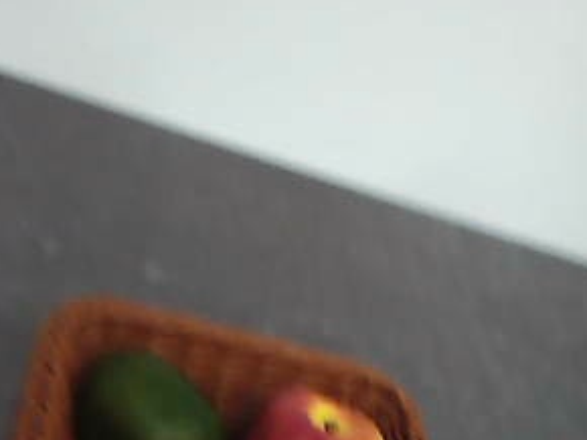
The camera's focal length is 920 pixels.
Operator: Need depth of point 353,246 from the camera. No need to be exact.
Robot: Approximately 0.71 m.
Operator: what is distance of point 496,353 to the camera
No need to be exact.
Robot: Approximately 0.67 m.
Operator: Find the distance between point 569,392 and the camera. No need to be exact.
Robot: Approximately 0.67 m.
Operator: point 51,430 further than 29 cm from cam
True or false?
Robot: True.
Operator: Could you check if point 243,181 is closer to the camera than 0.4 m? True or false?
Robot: False.
